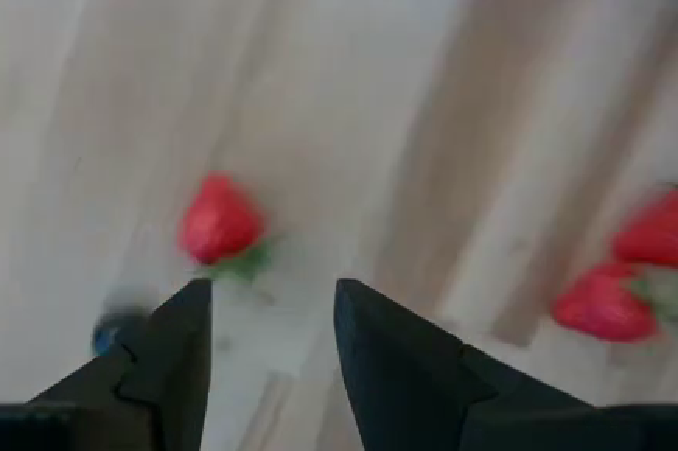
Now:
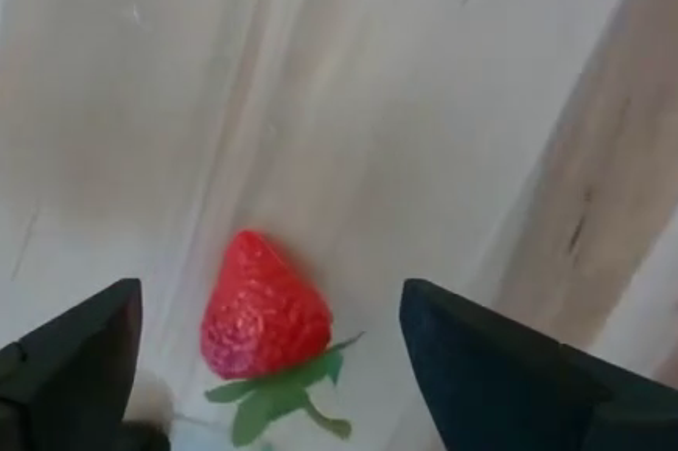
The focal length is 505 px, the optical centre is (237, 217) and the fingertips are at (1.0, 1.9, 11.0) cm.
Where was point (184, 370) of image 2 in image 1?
[164, 258]
